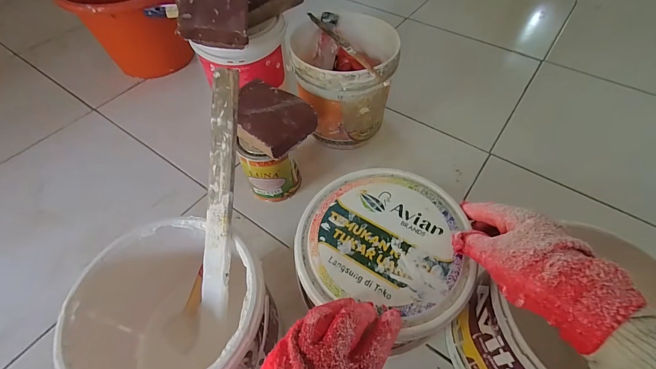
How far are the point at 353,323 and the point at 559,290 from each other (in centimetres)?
14.5

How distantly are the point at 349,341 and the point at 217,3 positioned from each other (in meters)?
0.486

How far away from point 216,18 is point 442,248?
436 mm

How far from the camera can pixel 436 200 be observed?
0.337m

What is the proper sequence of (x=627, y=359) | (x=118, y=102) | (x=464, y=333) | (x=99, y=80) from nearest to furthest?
(x=627, y=359) < (x=464, y=333) < (x=118, y=102) < (x=99, y=80)

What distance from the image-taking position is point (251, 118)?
1.543 feet

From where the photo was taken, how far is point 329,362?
0.216 meters

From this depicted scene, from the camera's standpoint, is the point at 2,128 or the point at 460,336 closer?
the point at 460,336

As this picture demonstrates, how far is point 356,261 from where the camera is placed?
0.997 feet

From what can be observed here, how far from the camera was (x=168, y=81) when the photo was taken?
2.732ft

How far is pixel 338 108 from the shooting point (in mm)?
571

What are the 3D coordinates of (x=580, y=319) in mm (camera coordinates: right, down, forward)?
(168, 90, 211)

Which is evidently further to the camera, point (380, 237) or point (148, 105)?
point (148, 105)

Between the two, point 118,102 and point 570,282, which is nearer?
point 570,282

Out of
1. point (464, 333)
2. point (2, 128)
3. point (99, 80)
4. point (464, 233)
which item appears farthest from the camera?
point (99, 80)

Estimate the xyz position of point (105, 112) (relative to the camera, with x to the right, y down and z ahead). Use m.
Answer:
(-0.540, -0.175, 0.778)

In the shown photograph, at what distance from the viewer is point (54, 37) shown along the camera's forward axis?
1.035 m

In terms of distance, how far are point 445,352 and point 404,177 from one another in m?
0.264

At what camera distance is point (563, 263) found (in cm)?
22.3

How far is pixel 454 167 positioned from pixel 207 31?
1.668 ft

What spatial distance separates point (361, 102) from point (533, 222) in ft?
1.220

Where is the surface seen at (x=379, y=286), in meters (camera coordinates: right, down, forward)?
(0.046, 0.092, 0.288)

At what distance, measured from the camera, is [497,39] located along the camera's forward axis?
118.4 centimetres
